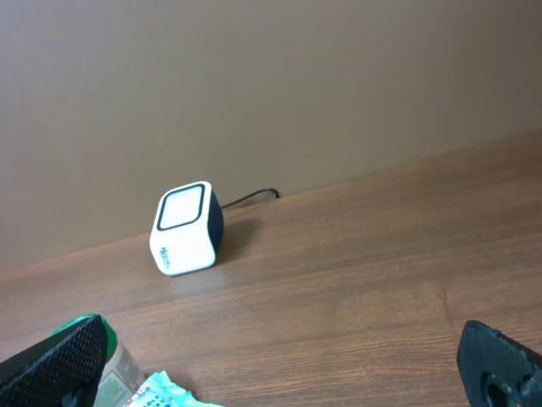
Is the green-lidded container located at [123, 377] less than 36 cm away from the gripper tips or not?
Yes.

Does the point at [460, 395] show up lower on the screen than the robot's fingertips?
Yes.

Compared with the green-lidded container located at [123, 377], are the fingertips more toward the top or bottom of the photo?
Top.

